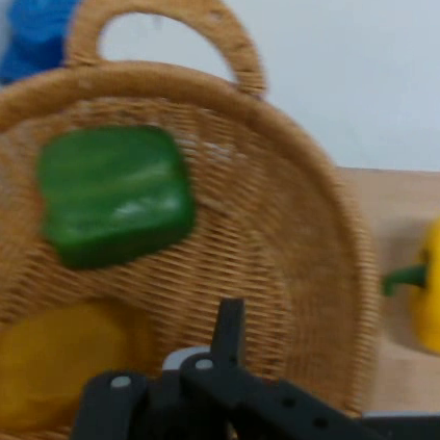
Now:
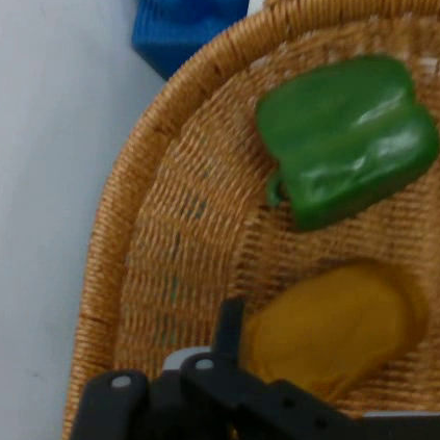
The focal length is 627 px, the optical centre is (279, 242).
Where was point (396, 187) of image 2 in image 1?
[161, 244]
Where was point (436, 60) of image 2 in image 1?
[217, 146]
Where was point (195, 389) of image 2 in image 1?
on the gripper
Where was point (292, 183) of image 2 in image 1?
[57, 221]
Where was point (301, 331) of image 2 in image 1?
[31, 353]
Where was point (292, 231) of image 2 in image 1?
[69, 268]
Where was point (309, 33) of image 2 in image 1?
[106, 98]
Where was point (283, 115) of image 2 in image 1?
[60, 161]
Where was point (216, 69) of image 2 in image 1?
[13, 109]
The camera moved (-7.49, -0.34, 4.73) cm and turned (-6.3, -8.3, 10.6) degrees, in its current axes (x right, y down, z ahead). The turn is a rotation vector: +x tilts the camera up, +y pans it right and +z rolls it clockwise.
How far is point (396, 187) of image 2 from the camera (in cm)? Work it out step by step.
Match in image 1: (161, 244)
Lens distortion: small
With the camera's turn undone = (161, 244) rotated by (6.3, 8.3, -10.6) degrees = (248, 189)
Disparity in x = 248 - 396 = -148 px
Pixels from centre = 248 - 279 = -31 px
Depth = (focal length * move right - pixels from centre * move ahead) / disparity = (627 * (-7.49) - (-31) * 4.73) / (-148) = (-4696.23 - (-146.63)) / (-148) = -4549.6 / (-148) = 30.7 cm
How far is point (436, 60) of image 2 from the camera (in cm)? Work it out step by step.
Match in image 1: (217, 146)
Lens distortion: small
With the camera's turn undone = (217, 146) rotated by (6.3, 8.3, -10.6) degrees = (284, 80)
Disparity in x = 284 - 436 = -152 px
Pixels from centre = 284 - 279 = 5 px
Depth = (focal length * move right - pixels from centre * move ahead) / disparity = (627 * (-7.49) - 5 * 4.73) / (-152) = (-4696.23 - 23.65) / (-152) = -4719.88 / (-152) = 31.1 cm
